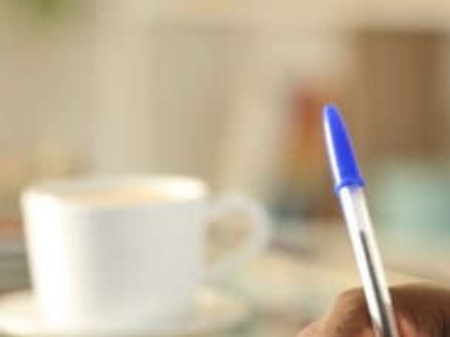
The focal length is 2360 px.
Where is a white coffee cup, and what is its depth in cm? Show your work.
Location: (127, 246)
Opposite edges: (31, 262), (269, 224)
Apparent size = √((269 − 31)² + (262 − 224)²) = 241 px
True size ≈ 10.7 cm
Depth = focal length × true size / apparent size = 2360 × 10.7 / 241 = 104.8 cm
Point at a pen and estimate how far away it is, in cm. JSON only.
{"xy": [375, 282], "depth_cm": 81.2}
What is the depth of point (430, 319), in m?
0.827
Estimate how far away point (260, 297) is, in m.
1.170
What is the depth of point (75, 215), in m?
1.041
